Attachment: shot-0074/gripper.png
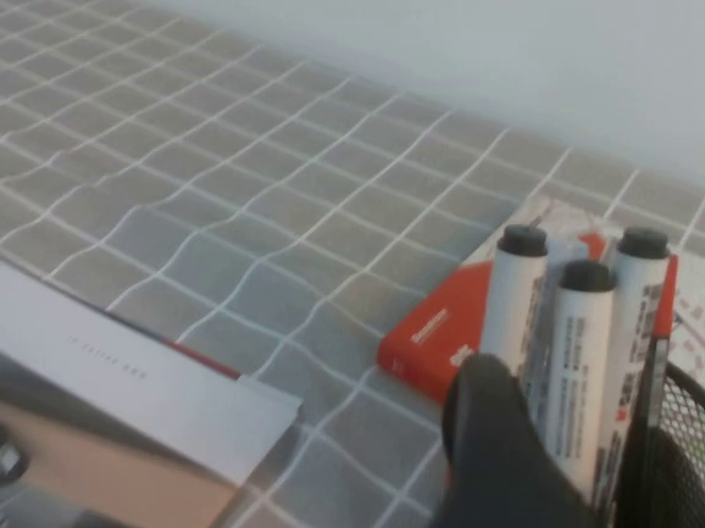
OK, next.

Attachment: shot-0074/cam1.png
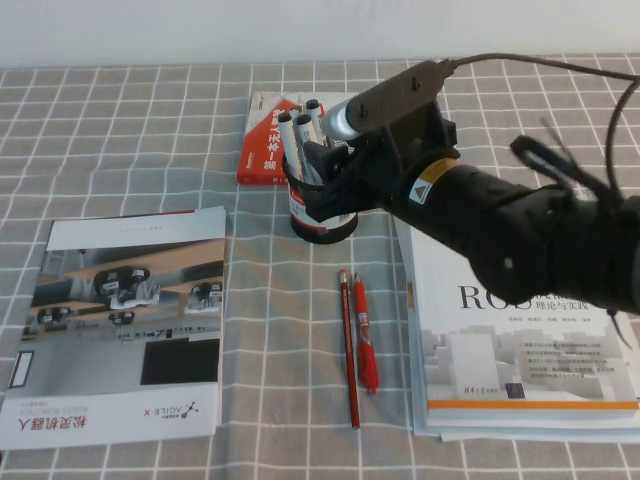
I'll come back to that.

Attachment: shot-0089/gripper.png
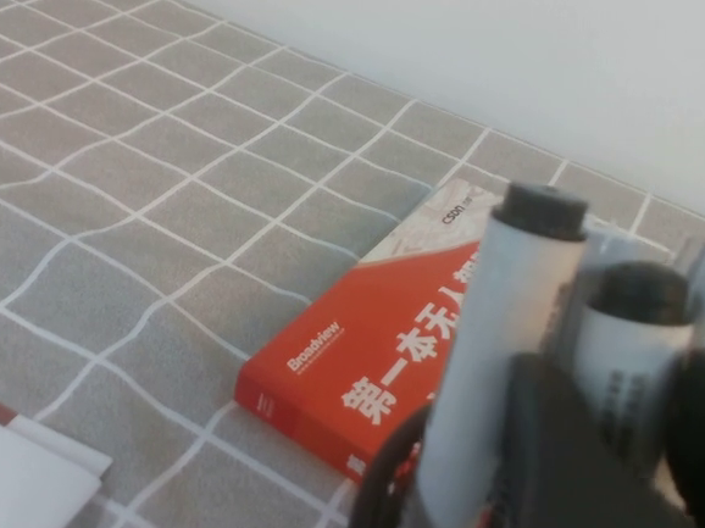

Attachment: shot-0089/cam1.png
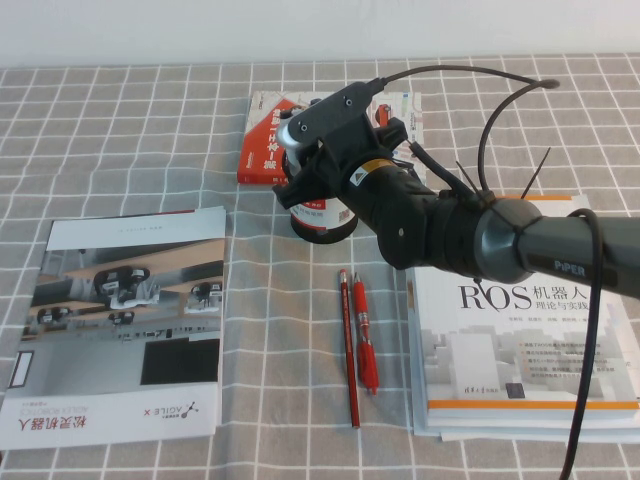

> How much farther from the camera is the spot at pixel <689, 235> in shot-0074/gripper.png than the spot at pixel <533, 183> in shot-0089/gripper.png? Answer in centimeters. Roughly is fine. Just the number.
6
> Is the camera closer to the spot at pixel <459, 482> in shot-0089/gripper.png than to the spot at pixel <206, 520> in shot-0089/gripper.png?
Yes
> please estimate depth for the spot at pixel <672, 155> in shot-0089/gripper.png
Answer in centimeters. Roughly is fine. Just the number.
42
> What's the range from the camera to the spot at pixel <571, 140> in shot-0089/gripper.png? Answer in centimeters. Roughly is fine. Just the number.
44
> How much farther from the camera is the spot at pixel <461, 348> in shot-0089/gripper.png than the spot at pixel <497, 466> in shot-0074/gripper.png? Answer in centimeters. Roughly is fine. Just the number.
3
